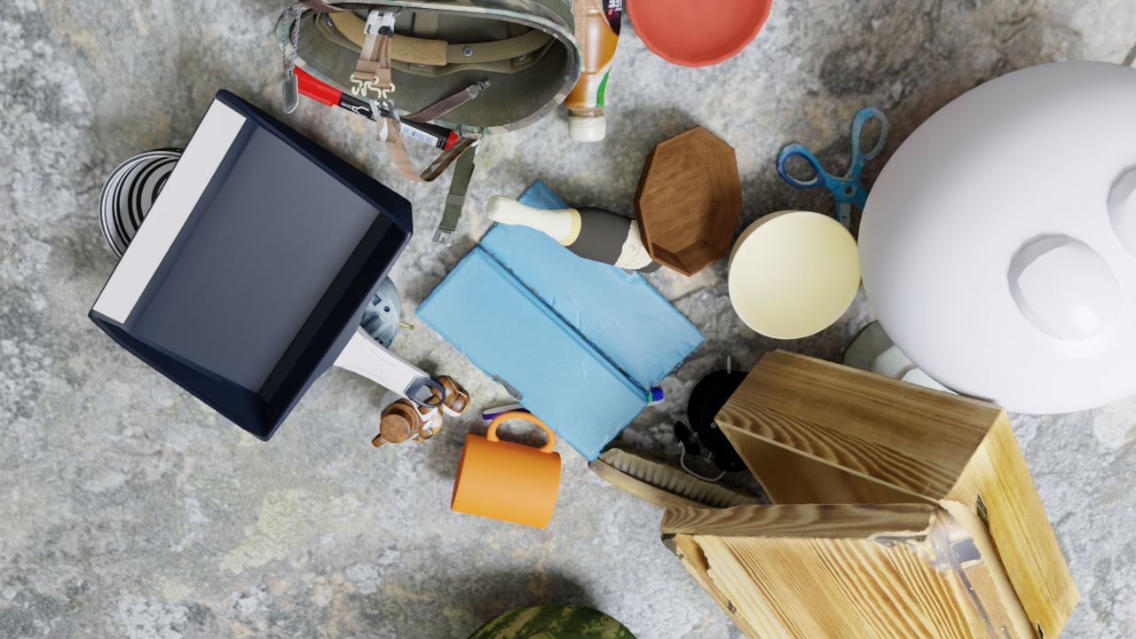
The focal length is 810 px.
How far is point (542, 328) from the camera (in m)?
0.761
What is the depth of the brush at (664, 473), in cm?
84.4
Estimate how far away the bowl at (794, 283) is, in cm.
74.7
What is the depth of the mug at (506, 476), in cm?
81.8
